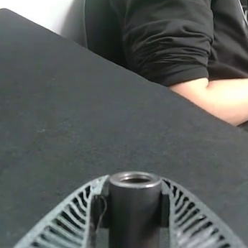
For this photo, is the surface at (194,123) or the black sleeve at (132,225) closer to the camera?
black sleeve at (132,225)
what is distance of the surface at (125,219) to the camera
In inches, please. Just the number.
4.6
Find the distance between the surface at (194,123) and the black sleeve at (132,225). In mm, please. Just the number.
282
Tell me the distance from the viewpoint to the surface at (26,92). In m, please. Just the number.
0.379
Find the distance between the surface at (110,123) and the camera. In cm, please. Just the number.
36.1
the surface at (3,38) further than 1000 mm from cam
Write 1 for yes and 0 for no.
0
